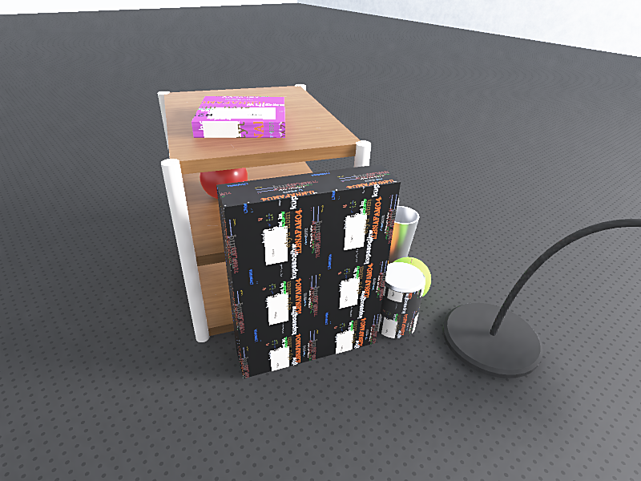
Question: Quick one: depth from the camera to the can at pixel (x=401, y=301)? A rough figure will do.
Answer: 638 millimetres

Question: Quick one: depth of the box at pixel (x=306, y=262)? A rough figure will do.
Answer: 533 millimetres

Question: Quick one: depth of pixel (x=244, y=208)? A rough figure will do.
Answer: 459 millimetres

